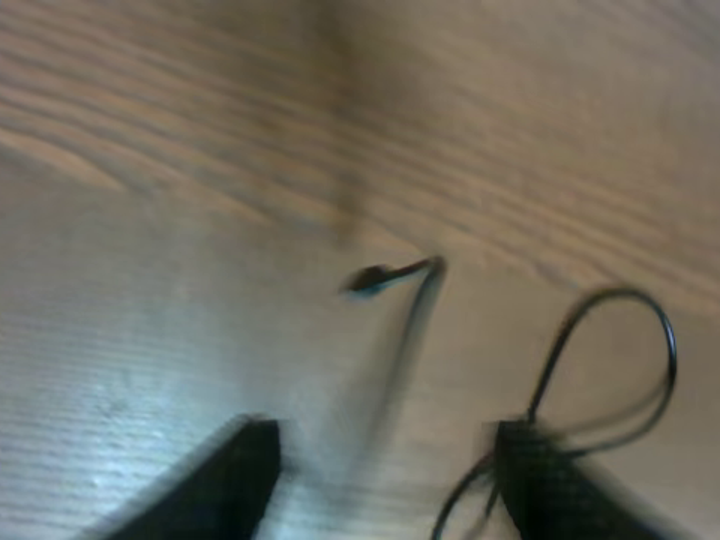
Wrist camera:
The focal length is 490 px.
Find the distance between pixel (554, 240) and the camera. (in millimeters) About 312 millimeters.
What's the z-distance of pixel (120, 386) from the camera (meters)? About 0.250 meters.
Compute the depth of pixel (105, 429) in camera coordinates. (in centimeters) About 24.9 centimeters.
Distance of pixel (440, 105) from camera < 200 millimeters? No.
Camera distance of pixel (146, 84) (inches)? About 9.9 inches.
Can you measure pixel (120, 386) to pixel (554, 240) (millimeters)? About 266 millimeters.
